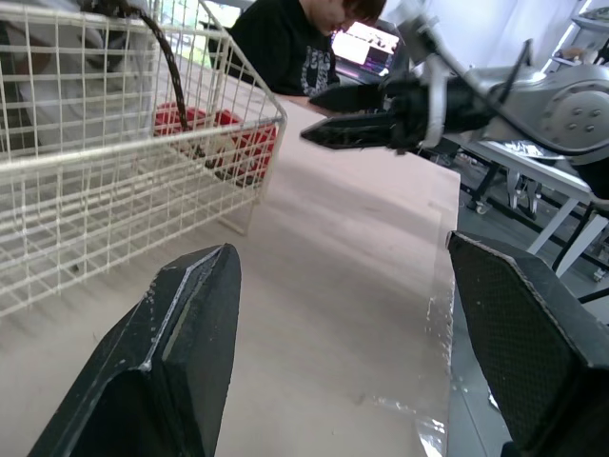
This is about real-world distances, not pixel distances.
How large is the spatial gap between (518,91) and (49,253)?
0.33 meters

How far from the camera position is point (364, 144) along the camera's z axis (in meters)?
0.32

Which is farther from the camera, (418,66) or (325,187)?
(325,187)

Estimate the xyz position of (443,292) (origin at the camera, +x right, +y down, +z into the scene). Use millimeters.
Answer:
(120, 56, 330)

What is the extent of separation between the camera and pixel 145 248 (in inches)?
9.82

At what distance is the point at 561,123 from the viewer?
28.5cm

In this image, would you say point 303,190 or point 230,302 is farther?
point 303,190

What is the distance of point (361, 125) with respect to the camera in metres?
0.31

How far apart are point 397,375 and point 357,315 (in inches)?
1.99

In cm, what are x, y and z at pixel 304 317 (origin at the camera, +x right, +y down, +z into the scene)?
(-0.1, 5.9, 25.1)

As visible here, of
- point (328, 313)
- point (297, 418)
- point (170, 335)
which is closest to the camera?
point (170, 335)

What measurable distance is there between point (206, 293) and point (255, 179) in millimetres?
279

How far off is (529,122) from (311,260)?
202mm

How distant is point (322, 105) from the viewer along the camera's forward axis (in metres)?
0.38

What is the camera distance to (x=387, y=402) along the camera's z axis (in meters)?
0.21

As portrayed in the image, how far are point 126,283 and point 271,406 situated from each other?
11.1cm

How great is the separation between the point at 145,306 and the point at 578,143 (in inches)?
13.16

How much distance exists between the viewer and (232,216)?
320 mm

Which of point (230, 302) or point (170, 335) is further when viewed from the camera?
point (230, 302)

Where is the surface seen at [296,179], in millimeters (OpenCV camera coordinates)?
(-12, -56, 435)

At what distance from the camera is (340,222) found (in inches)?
14.90

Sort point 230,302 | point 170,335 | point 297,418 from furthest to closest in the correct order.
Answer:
point 297,418 → point 230,302 → point 170,335

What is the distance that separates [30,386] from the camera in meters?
0.16
